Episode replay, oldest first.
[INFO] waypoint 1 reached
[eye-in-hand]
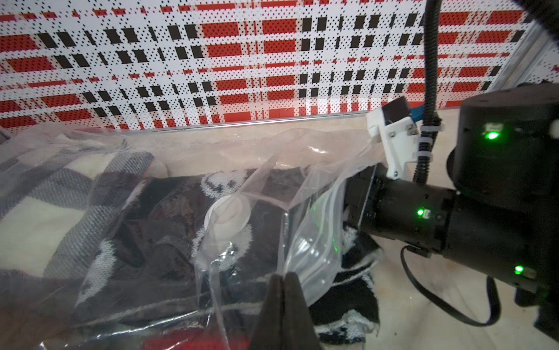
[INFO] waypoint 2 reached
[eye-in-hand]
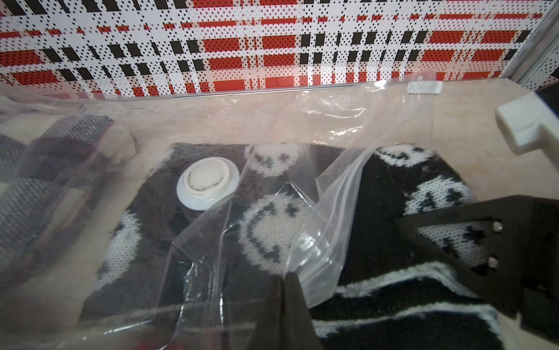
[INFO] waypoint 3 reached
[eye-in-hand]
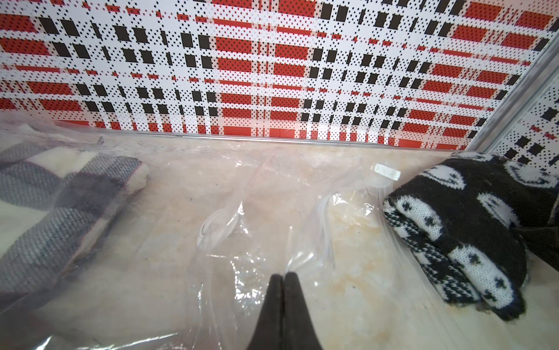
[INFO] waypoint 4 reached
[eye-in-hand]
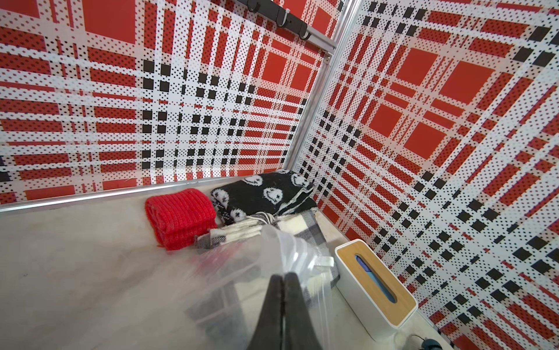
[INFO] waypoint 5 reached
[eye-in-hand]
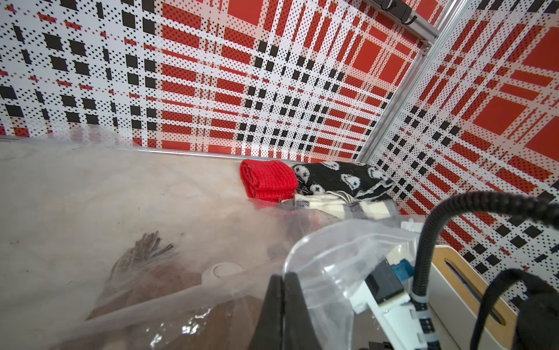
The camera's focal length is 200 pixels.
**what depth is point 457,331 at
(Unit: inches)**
13.6 in

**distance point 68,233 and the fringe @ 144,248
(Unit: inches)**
4.0 in

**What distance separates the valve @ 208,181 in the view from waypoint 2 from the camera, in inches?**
9.3 in

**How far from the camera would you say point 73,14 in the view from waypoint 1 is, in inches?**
13.3 in

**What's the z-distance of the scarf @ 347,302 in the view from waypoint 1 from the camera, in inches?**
7.6 in

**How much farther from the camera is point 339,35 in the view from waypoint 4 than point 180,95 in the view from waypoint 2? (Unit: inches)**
7.3 in

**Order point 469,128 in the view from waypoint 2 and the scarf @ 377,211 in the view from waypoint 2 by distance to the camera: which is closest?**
the scarf @ 377,211 in the view from waypoint 2

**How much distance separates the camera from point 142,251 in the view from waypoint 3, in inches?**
9.8 in

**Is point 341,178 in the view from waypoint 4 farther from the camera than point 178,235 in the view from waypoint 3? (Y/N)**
Y

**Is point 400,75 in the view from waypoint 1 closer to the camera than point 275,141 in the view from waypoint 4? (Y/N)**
Y

